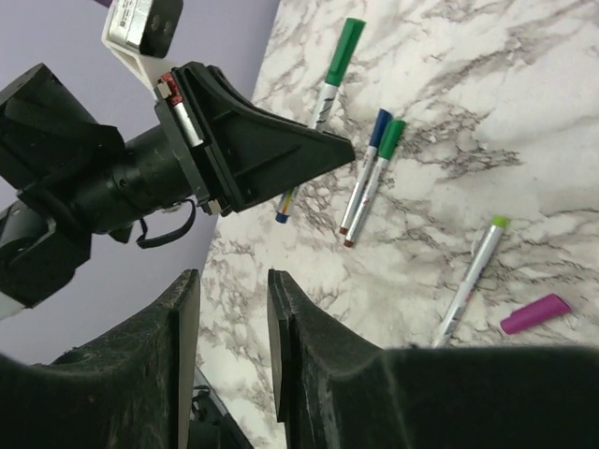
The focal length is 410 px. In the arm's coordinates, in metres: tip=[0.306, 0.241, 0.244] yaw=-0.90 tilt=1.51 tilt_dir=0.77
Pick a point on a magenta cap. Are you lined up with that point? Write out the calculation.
Magenta cap: at (534, 314)
Spot straight below the gripper: (559, 358)
Gap right in the picture ≈ 0.001 m
Gap up in the picture ≈ 0.026 m
Picture right, in the arm's axes = (cos(yaw), sin(yaw)) = (cos(-0.90), sin(-0.90)) = (0.622, -0.783)
Picture up, in the arm's axes = (-sin(yaw), cos(yaw)) = (0.783, 0.622)
Move = gap right × picture right + gap up × picture up = 0.001 × (0.622, -0.783) + 0.026 × (0.783, 0.622) = (0.021, 0.015) m
New position = tip + move = (0.306, 0.241) + (0.021, 0.015) = (0.327, 0.256) m
Distance to move = √(0.021² + 0.015²) = 0.026 m
Lined up (within 0.02 m)? 0.026 ≥ 0.02, so no
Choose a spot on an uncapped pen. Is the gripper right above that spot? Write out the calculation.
Uncapped pen: at (472, 280)
Spot straight below the gripper: (559, 358)
Gap right in the picture ≈ -0.032 m
Gap up in the picture ≈ 0.065 m
Picture right, in the arm's axes = (cos(yaw), sin(yaw)) = (cos(-0.90), sin(-0.90)) = (0.622, -0.783)
Picture up, in the arm's axes = (-sin(yaw), cos(yaw)) = (0.783, 0.622)
Move = gap right × picture right + gap up × picture up = -0.032 × (0.622, -0.783) + 0.065 × (0.783, 0.622) = (0.031, 0.065) m
New position = tip + move = (0.306, 0.241) + (0.031, 0.065) = (0.337, 0.306) m
Distance to move = √(0.031² + 0.065²) = 0.072 m
Lined up (within 0.02 m)? 0.072 ≥ 0.02, so no
